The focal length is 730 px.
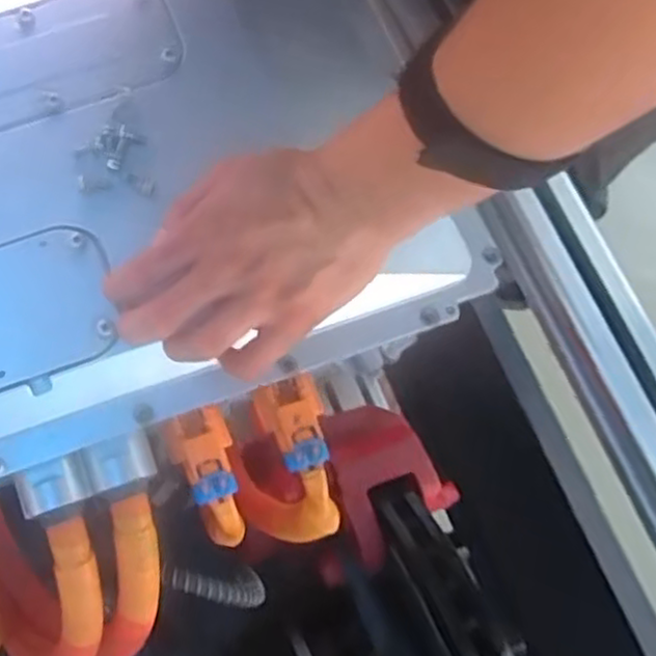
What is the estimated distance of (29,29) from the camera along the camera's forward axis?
38.6cm

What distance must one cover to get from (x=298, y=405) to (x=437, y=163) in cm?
17.5

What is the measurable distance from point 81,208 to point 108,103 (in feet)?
0.21

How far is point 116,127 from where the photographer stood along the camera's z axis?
378 mm

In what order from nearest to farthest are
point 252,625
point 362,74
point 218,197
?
point 218,197 → point 362,74 → point 252,625

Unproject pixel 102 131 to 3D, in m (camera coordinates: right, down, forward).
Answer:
(-0.125, -0.109, 0.377)

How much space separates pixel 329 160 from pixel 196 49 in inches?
4.72

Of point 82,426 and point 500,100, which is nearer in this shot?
point 500,100

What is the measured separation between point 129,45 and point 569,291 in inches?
11.40

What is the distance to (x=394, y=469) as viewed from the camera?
0.54 m

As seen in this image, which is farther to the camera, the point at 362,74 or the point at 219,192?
the point at 362,74

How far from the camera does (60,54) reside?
1.260 ft

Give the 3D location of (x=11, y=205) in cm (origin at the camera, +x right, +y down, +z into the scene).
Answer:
(-17.1, -6.6, 36.2)

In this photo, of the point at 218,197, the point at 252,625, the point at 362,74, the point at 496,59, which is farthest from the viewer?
the point at 252,625

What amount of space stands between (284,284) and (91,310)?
0.327 feet

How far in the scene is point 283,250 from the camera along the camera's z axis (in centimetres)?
35.1

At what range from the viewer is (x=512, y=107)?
0.843 ft

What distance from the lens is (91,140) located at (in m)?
0.38

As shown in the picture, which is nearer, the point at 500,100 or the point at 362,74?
the point at 500,100

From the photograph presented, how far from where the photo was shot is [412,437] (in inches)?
21.49

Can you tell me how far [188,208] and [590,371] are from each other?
0.815 ft

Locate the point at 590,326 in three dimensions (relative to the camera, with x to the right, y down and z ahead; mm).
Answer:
(139, -4, 463)

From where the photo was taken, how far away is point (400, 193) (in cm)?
33.0
